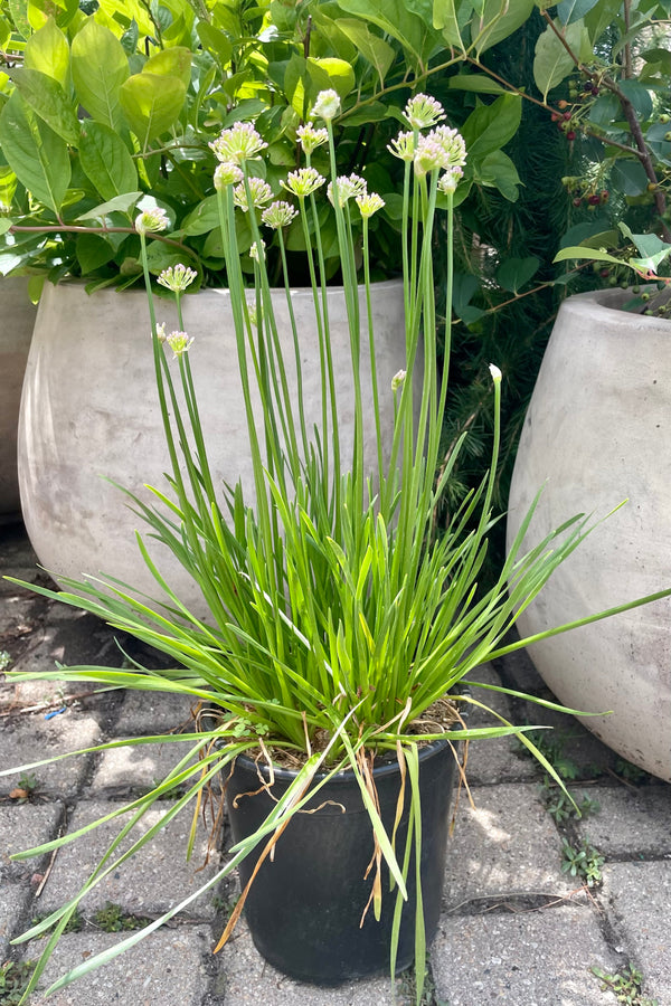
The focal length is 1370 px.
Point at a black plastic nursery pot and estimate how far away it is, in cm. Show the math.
Location: (336, 870)
Opposite edges: (271, 964), (441, 740)
Size in the image = sqrt((441 - 271)^2 + (964 - 740)^2) = 281 px
Physical size: about 21.6 cm
Distance = focal length * physical size / size in the image = 1370 * 21.6 / 281 = 105.3 cm
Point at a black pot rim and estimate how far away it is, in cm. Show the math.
Location: (346, 774)
Opposite edges: (241, 765), (457, 742)
Size in the image = sqrt((457 - 241)^2 + (765 - 742)^2) = 217 px
Physical size: about 16.1 cm
Distance = focal length * physical size / size in the image = 1370 * 16.1 / 217 = 101.6 cm
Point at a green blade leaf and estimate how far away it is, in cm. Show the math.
Location: (100, 73)
Opposite edges: (91, 19), (115, 131)
Size in the image = sqrt((115 - 91)^2 + (131 - 19)^2) = 115 px
Physical size: about 9.3 cm
Distance = focal length * physical size / size in the image = 1370 * 9.3 / 115 = 110.8 cm
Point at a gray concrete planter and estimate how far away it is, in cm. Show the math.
Location: (126, 423)
Opposite edges: (22, 483), (398, 285)
Size in the image = sqrt((398 - 22)^2 + (483 - 285)^2) = 425 px
Physical size: about 42.3 cm
Distance = focal length * physical size / size in the image = 1370 * 42.3 / 425 = 136.4 cm
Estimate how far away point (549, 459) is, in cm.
124.2
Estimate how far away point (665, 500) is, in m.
1.15
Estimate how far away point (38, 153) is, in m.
1.14
